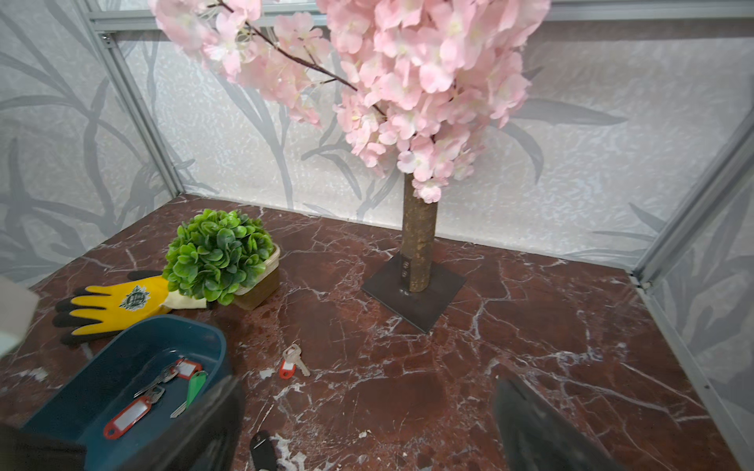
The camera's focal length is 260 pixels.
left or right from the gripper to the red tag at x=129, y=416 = Left.
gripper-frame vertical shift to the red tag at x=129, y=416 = Down 25.4 centimetres.
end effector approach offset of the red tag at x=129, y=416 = 14.2 centimetres.
